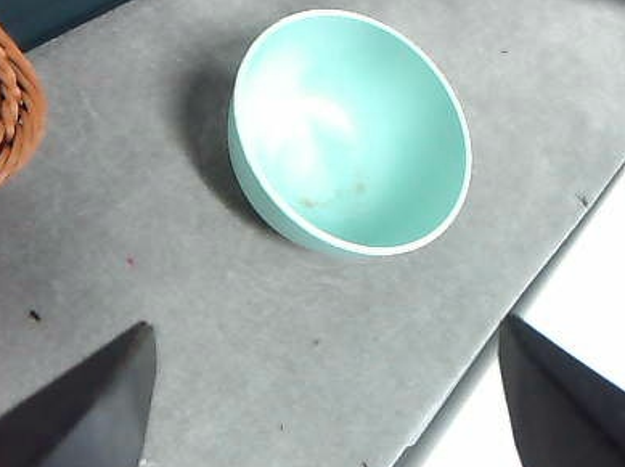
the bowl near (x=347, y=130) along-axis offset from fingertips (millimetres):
269
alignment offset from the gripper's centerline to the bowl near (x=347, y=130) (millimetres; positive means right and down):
[8, 49]
